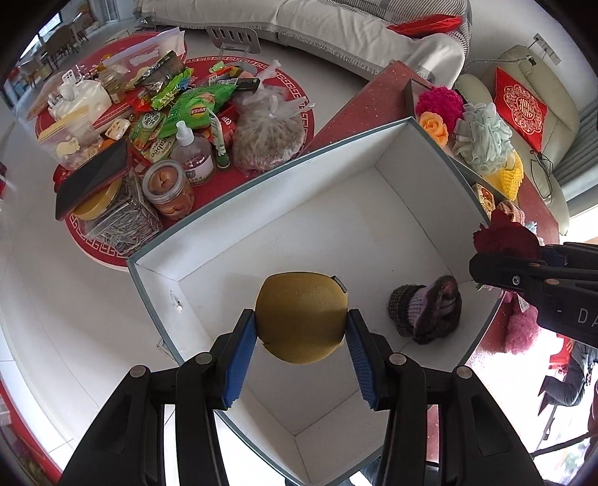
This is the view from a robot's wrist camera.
Question: Need the farther of point column 486, row 251 and point column 229, row 88 from the camera.
Answer: My answer is point column 229, row 88.

Question: distance from camera to point column 268, row 295?
Answer: It's roughly 11.2cm from the lens.

Question: What's the depth of point column 188, row 211 in this frame?
Answer: Maybe 40.5cm.

Question: How far into the scene is point column 155, row 134, counting from the camera?
Answer: Its depth is about 38.2cm.

Question: What's the camera's distance to point column 227, row 70?
Answer: I'd estimate 44.3cm.

Question: How far do you reckon point column 155, row 134 is from point column 227, row 70?
Answer: Best guess: 26.6cm.

Question: What's the camera depth reading for point column 398, row 177?
Answer: I'd say 25.7cm.

